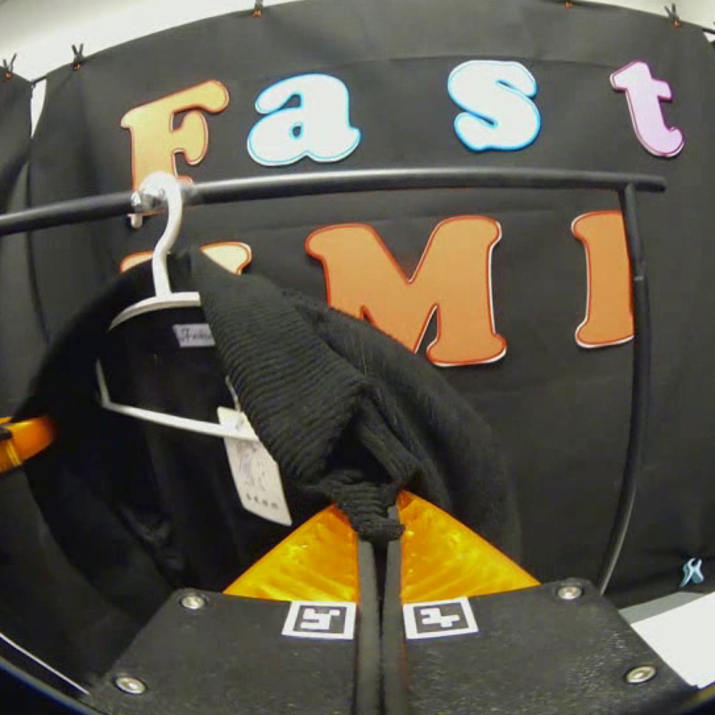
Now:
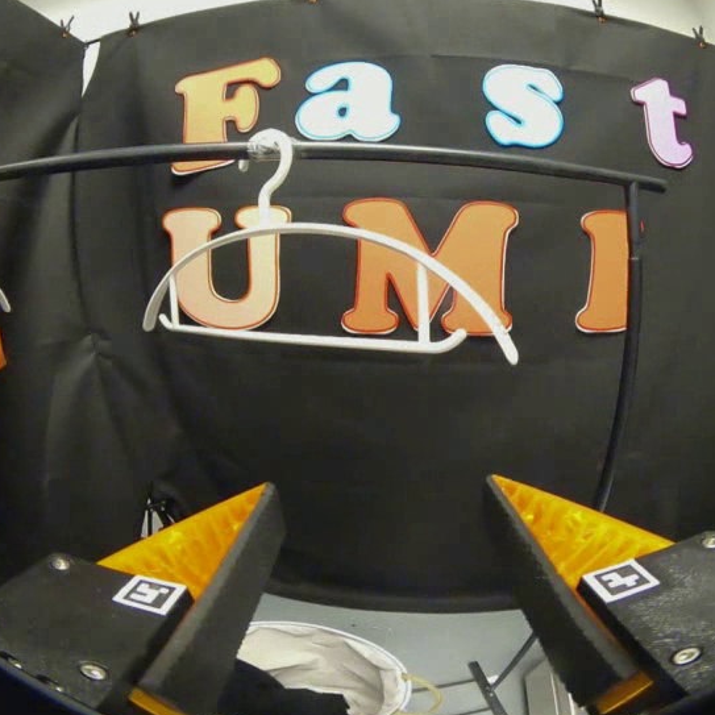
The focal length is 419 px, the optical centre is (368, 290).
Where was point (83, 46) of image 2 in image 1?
[29, 86]
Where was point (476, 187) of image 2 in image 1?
[449, 202]
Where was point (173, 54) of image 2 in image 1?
[118, 86]
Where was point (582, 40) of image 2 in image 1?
[551, 28]
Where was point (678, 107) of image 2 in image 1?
[662, 90]
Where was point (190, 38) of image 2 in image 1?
[134, 67]
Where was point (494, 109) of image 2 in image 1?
[462, 112]
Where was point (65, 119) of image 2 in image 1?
[15, 164]
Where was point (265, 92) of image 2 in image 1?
[213, 118]
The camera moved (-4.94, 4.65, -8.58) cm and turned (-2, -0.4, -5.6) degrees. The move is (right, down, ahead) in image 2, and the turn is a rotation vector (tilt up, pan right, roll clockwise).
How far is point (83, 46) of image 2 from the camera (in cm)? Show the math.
Same point in image 1: (29, 86)
Lens distortion: too large to triangulate
Depth ~ 92.4 cm
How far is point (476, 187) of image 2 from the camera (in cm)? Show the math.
Same point in image 1: (449, 202)
Lens distortion: too large to triangulate
Depth ~ 90.5 cm
